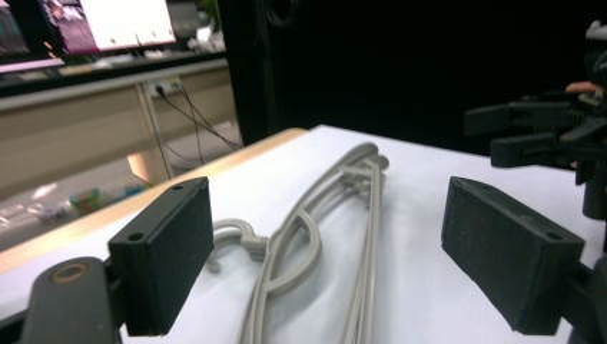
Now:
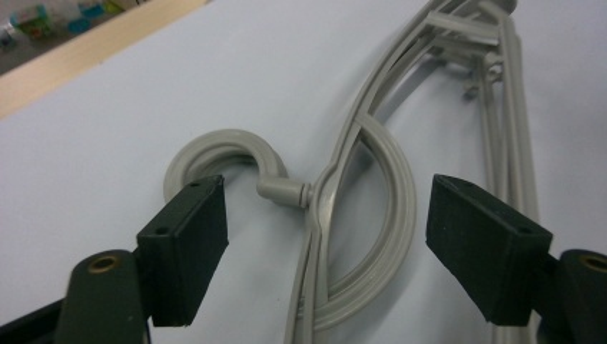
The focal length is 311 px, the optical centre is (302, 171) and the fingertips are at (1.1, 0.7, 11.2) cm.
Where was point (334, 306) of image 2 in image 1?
[275, 282]
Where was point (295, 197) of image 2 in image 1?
[258, 244]
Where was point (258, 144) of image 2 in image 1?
[242, 222]
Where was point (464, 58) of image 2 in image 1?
[365, 187]
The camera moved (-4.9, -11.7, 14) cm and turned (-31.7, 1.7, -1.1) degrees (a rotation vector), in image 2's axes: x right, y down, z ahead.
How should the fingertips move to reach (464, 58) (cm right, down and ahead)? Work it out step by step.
In image 1: (365, 187)
Lens distortion: small
With the camera's turn undone = (365, 187) rotated by (31.7, -1.7, 1.1) degrees = (365, 2)
Parallax in x = 365 - 464 = -99 px
Pixels from centre = 365 - 302 = 63 px
Depth = (focal length * move right - pixels from centre * move ahead) / parallax = (311 * (-4.9) - 63 * 14) / (-99) = (-1523.9 - 882) / (-99) = -2405.9 / (-99) = 24.3 cm
Right of the camera ≈ 12.9 cm
Down from the camera ≈ -8.9 cm
Offset = (right, down, depth) - fingertips = (12.9, -8.9, 24.3) - (1.1, 0.7, 11.2) = (11.8, -9.6, 13.1) cm
Would the fingertips close on that exact spot? no
